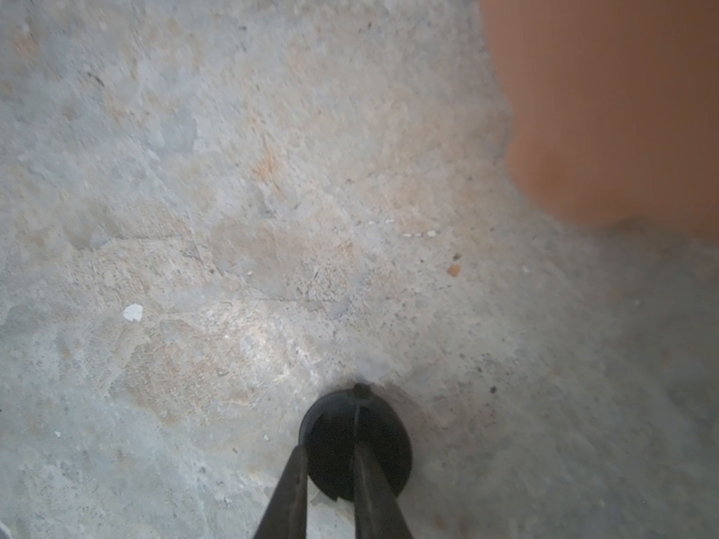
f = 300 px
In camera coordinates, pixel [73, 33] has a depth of 11.1 cm.
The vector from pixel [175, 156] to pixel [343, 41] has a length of 6.8 cm.
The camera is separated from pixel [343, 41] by 9.8 cm.
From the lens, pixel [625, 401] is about 8.9 cm away.
